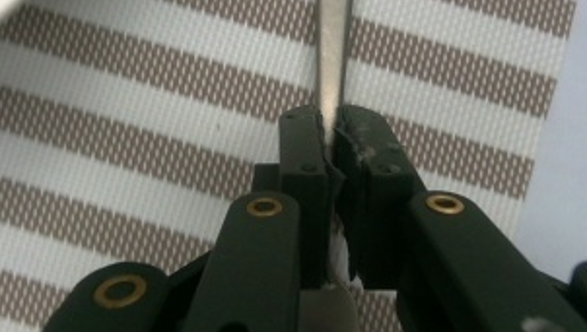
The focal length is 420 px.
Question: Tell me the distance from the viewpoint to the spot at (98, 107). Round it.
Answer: Maybe 0.11 metres.

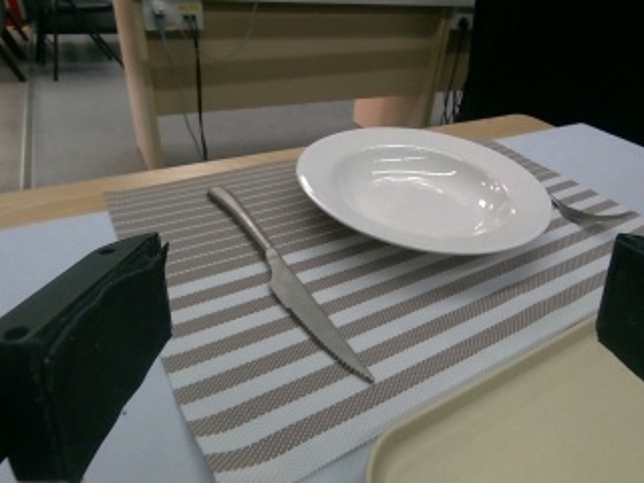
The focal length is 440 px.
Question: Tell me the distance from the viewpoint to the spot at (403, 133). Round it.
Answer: Maybe 0.45 metres.

